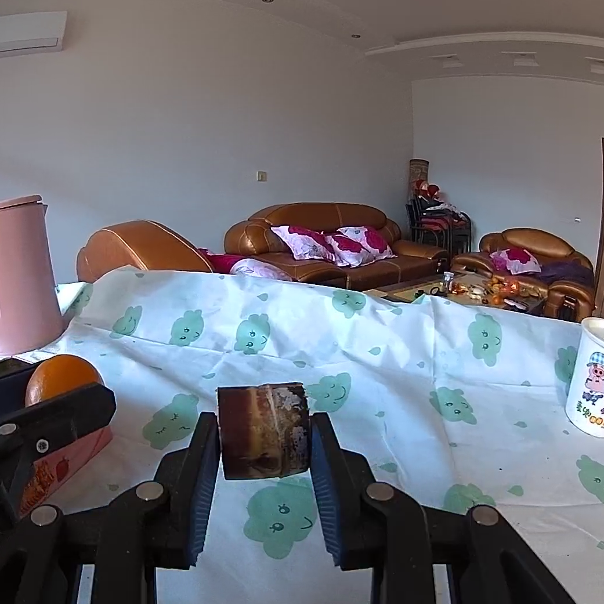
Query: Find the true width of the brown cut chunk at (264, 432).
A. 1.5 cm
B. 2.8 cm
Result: B
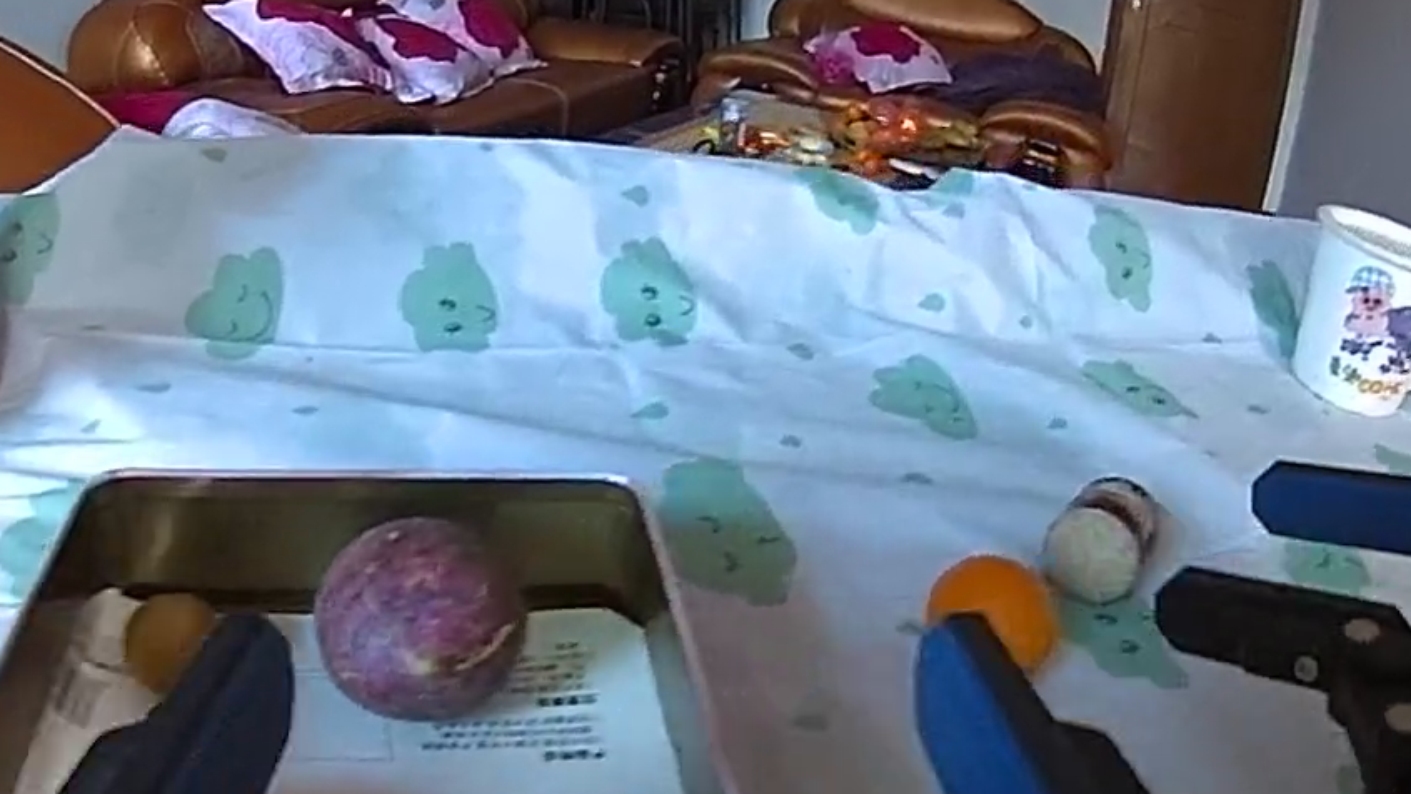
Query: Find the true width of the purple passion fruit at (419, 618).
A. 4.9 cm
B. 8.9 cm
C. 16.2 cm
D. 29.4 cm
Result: A
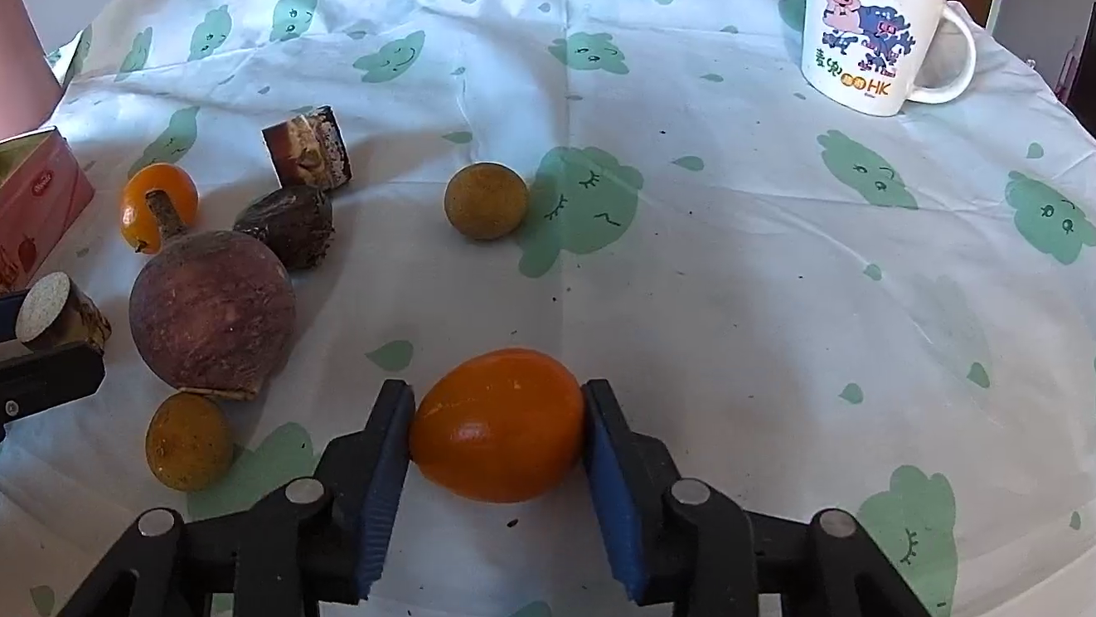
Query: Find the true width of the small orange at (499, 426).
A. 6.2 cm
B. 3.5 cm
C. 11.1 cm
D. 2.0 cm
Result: B
